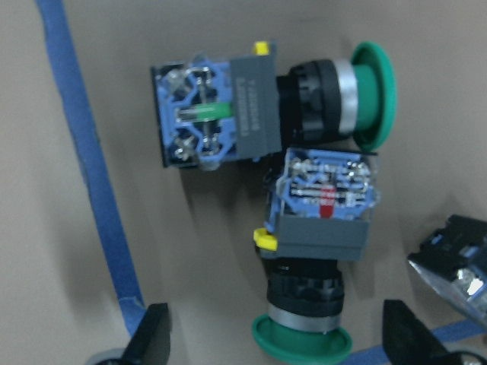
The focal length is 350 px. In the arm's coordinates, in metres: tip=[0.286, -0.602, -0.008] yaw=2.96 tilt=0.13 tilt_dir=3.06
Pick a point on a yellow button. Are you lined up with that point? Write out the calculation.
Yellow button: at (266, 241)
Spot straight below the gripper: (273, 310)
Offset right in the image ≈ -0.008 m
Offset up in the image ≈ 0.040 m
Image right, in the arm's axes = (cos(yaw), sin(yaw)) = (cos(2.96), sin(2.96)) = (-0.984, 0.181)
Image up, in the arm's axes = (-sin(yaw), cos(yaw)) = (-0.181, -0.984)
Move = offset right × image right + offset up × image up = -0.008 × (-0.984, 0.181) + 0.040 × (-0.181, -0.984) = (0.001, -0.041) m
Goal = tip + move = (0.286, -0.602) + (0.001, -0.041) = (0.287, -0.643) m
Distance to move = √(0.001² + (-0.041)²) = 0.041 m
Lined up (within 0.02 m)? 0.041 ≥ 0.02, so no
